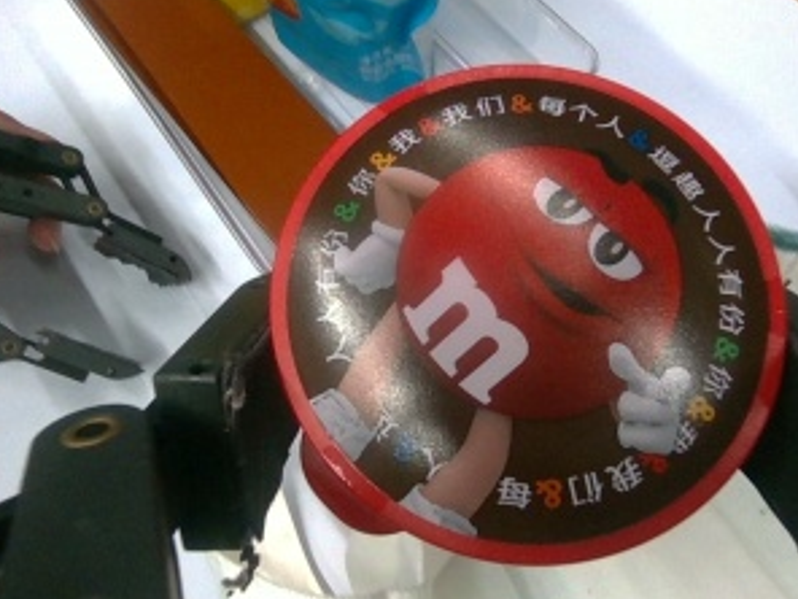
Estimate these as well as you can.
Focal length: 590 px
[INFO] breadth of the tin: 6.6 centimeters
